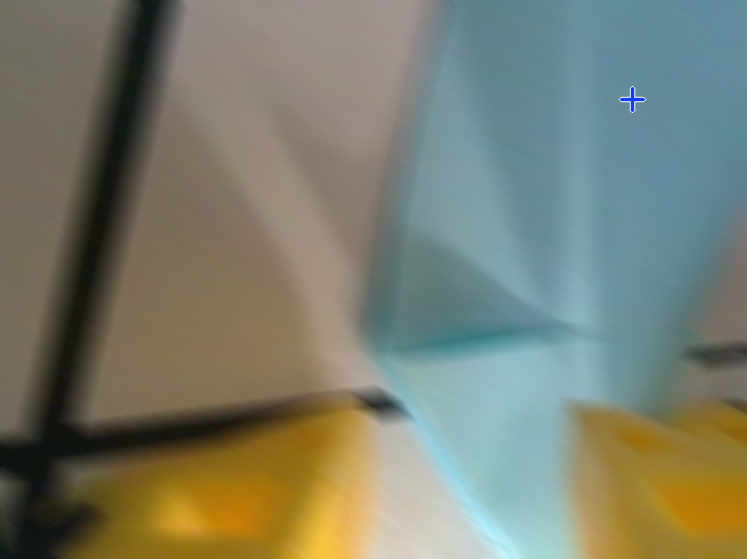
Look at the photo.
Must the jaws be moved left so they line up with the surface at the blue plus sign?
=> no
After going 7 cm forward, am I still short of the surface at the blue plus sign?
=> no
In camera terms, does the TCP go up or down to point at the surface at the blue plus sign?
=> up
